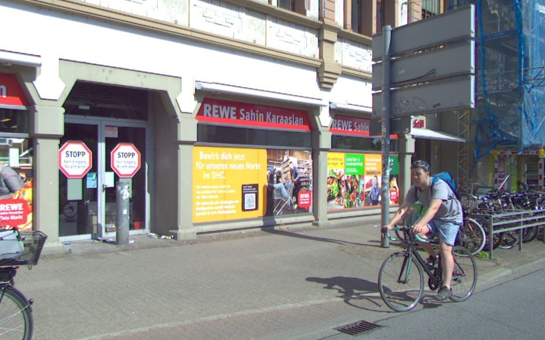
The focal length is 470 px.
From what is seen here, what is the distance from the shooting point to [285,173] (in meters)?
12.2

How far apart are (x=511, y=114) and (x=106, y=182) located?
52.1 ft

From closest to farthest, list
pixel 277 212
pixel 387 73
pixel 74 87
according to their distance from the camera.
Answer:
1. pixel 74 87
2. pixel 387 73
3. pixel 277 212

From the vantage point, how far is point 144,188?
1004cm

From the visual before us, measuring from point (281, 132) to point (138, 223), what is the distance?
5.66 m

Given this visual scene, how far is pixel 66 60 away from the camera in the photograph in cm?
766

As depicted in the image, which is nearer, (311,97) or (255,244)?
(255,244)

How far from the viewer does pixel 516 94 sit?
62.9 feet

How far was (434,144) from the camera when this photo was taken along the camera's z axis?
2125 centimetres

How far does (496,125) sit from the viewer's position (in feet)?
66.4

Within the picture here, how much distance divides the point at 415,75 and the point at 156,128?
5.34 m

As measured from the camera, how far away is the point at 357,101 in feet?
46.4

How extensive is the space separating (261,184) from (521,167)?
58.0 feet

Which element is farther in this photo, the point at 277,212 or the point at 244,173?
the point at 277,212

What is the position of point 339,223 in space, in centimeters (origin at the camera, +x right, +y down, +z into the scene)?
(183, 145, 1362)

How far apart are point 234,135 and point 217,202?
17.5 feet

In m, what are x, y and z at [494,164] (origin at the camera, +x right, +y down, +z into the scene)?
(9.51, -0.21, 22.23)

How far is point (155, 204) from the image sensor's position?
10.1 metres

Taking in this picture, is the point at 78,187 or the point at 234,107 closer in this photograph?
the point at 78,187

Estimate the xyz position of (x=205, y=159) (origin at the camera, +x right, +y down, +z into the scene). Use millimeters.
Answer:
(-1482, -223, 10265)

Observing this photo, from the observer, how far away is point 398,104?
982 cm

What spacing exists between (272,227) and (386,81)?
430cm

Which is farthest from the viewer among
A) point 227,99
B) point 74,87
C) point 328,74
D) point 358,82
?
point 358,82
